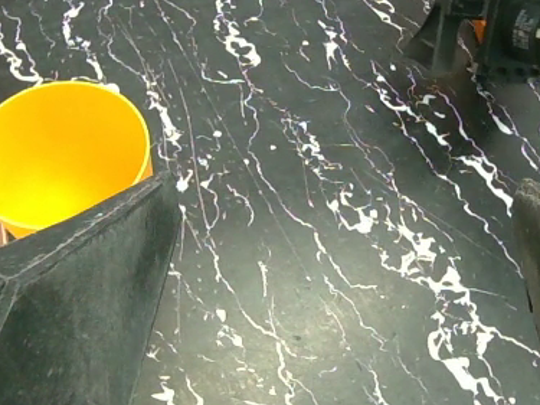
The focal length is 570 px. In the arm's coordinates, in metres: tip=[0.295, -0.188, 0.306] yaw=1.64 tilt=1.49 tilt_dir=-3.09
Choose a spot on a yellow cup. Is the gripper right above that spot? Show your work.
Yellow cup: pixel (51, 153)
Going straight down, the gripper lands at: (253, 394)
Offset right in the picture ≈ -0.135 m
Offset up in the picture ≈ 0.102 m
Picture right, in the arm's axes = (cos(yaw), sin(yaw)) = (cos(1.64), sin(1.64)) = (-0.069, 0.998)
Picture up, in the arm's axes = (-sin(yaw), cos(yaw)) = (-0.998, -0.069)
Move = offset right × picture right + offset up × picture up = -0.135 × (-0.069, 0.998) + 0.102 × (-0.998, -0.069) = (-0.092, -0.142) m
New position = tip + move = (0.295, -0.188) + (-0.092, -0.142) = (0.203, -0.330) m
Distance to move = √((-0.092)² + (-0.142)²) = 0.169 m
Lined up (within 0.02 m)? 0.169 ≥ 0.02, so no
